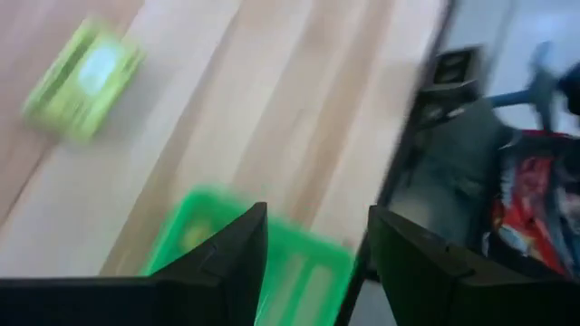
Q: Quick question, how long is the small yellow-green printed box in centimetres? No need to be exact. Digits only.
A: 7
